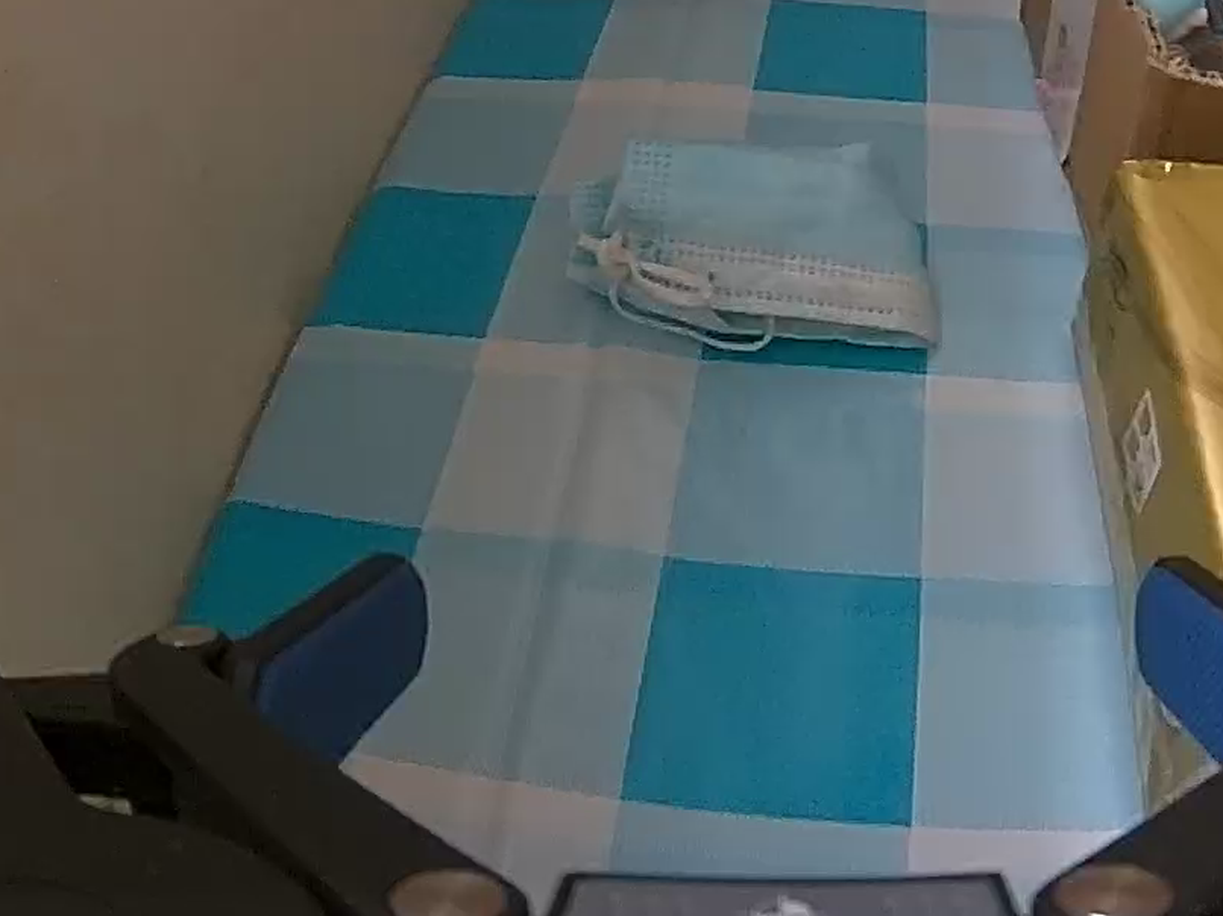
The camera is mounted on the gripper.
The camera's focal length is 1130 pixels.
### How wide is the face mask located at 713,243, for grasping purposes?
2.0in.

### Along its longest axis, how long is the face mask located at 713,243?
3.4in.

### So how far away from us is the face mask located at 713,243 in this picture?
10.6in.

